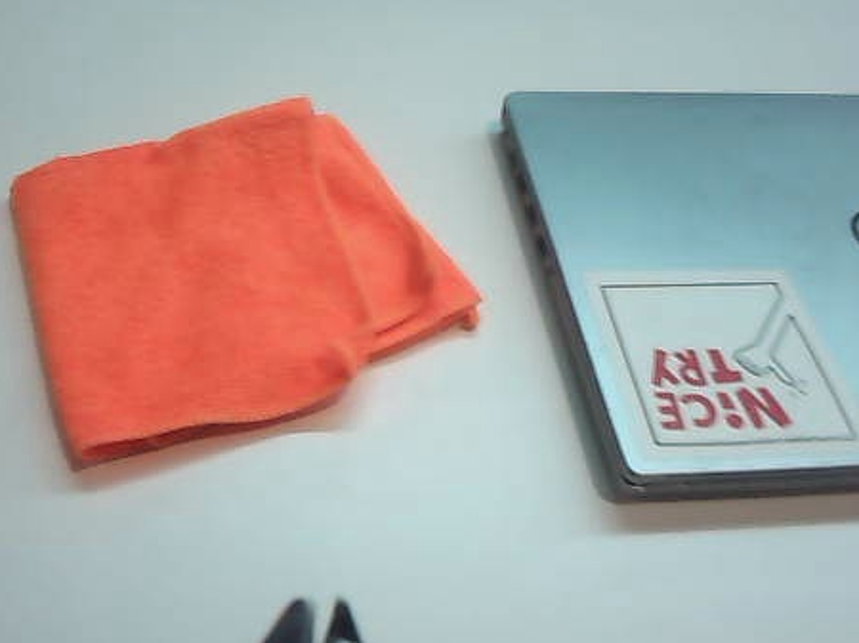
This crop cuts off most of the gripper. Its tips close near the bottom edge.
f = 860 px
If we only count the gripper's forward direction, how far is the orange rag from the fingertips in inches? Tell me briefly. Around 9.6 inches to go.
how far in front of the tool tip is the laptop, along the approach
(in inches) Tell me briefly. Around 10.3 inches forward.
Relative to where the hand is now, is the orange rag left or right? Tell me briefly. Looks like left.
Test item: indicate whether the laptop is located left or right of the gripper. Tell me briefly. Confirmed: right.
